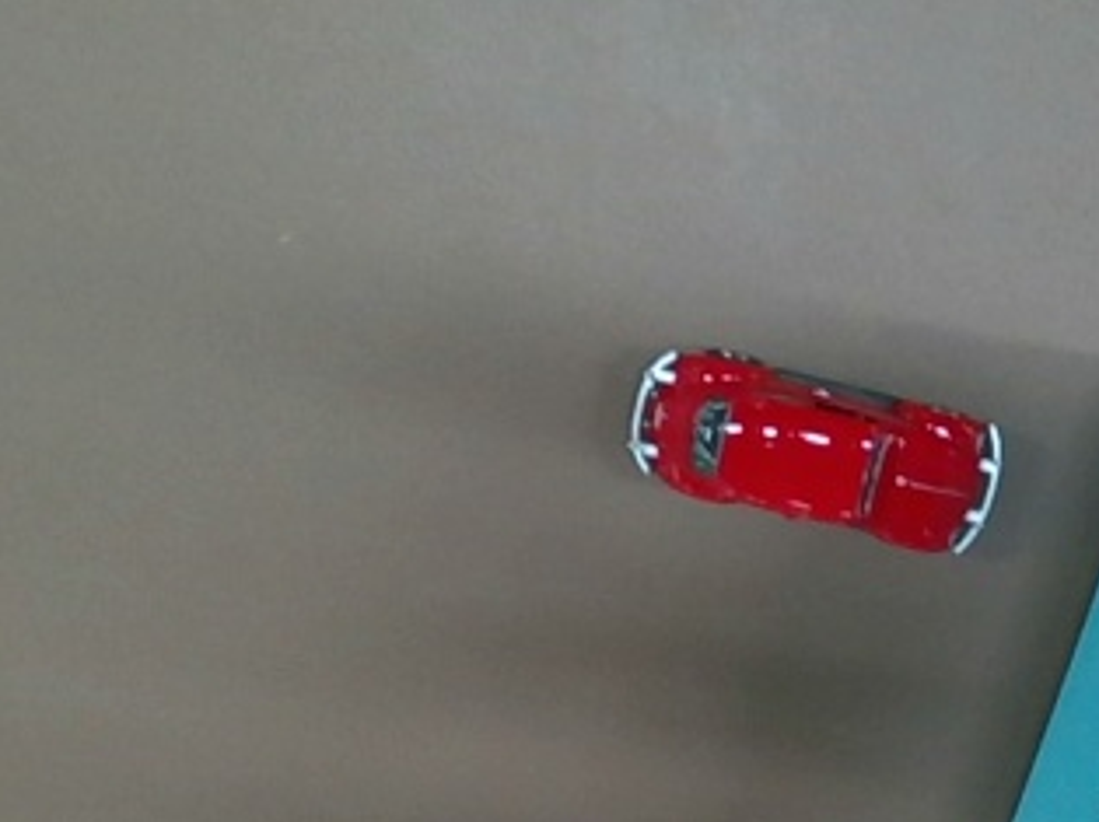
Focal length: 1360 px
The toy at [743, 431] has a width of 4.3 centimeters.
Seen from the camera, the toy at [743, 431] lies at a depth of 40.4 centimeters.
